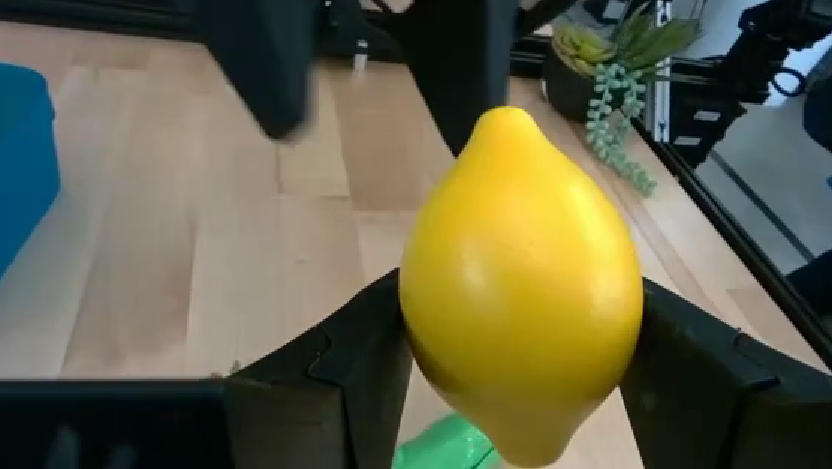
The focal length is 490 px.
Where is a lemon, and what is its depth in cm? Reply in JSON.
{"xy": [518, 282], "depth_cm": 7.4}
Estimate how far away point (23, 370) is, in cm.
20.9
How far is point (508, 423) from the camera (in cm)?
8.1
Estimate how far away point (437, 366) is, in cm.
8.0
